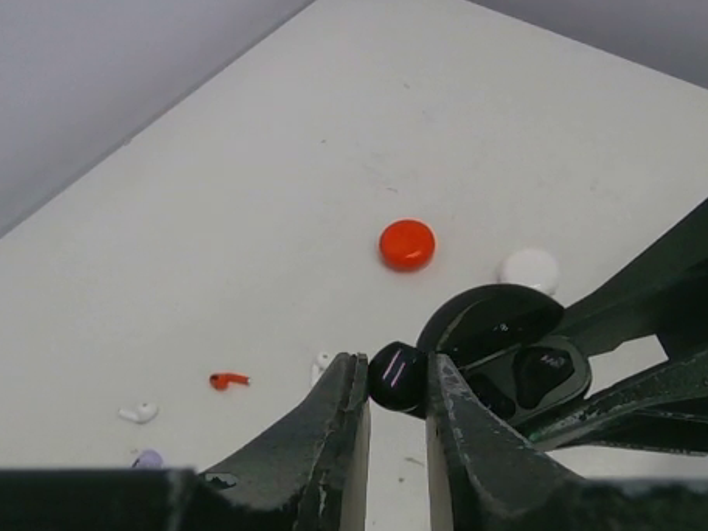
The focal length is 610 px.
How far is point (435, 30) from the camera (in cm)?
71.5
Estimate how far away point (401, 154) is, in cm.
61.1
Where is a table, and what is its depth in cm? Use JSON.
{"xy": [367, 118], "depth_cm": 64.3}
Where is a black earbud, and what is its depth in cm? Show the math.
Pixel: (395, 381)
Opposite edges: (395, 411), (399, 343)
Apparent size = √((399 − 395)² + (411 − 343)²) = 68 px
Actual size ≈ 1.6 cm
Distance from the camera = focal length × actual size ÷ apparent size = 610 × 1.6 ÷ 68 = 14.4 cm
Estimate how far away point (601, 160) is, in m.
0.582
